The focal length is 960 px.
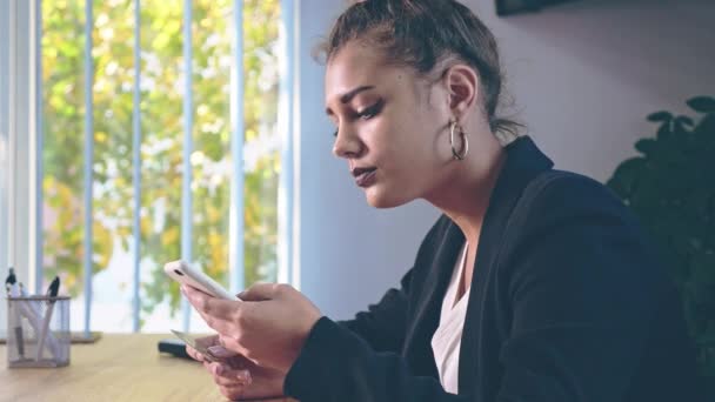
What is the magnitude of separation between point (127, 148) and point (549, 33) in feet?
3.89

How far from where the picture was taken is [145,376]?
1486 mm

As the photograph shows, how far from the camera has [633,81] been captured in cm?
264

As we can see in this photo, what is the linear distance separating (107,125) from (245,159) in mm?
373

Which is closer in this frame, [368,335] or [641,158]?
[368,335]

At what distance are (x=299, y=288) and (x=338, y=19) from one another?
1.41 metres

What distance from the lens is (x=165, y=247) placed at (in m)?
2.55

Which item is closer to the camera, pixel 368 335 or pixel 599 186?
pixel 599 186

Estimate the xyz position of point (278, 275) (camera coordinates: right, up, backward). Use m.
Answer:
(-0.22, -0.21, -2.64)

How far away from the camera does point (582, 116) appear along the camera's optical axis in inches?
104

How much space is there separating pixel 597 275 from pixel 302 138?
171 cm

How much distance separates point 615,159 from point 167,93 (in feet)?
4.06

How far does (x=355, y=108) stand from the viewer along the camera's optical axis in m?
1.22

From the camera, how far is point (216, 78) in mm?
2559

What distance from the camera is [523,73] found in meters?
2.64

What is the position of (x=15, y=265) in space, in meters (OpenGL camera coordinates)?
(-0.87, -0.16, -2.43)

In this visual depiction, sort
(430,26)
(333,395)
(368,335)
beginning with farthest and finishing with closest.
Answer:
(368,335) → (430,26) → (333,395)

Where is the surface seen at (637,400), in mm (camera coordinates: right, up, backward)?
(308, -219, -1050)

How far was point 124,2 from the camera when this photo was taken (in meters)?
2.50

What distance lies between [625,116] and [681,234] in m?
0.40

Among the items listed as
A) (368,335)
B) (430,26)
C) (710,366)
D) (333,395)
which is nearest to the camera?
(333,395)

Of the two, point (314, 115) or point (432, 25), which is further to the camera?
point (314, 115)

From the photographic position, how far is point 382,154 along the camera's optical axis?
47.7 inches
